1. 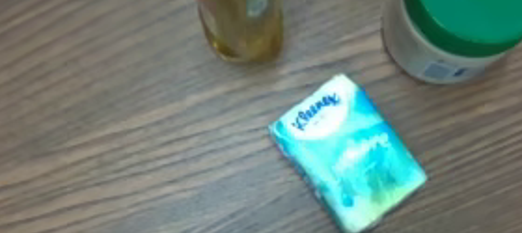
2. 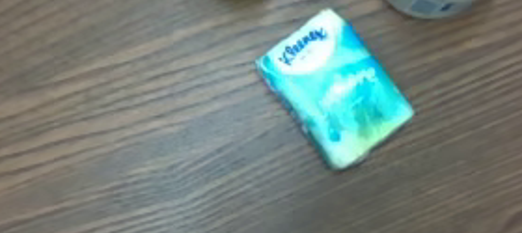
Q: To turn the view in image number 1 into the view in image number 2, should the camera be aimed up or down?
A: down
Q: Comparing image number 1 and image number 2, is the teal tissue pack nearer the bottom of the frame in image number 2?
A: no
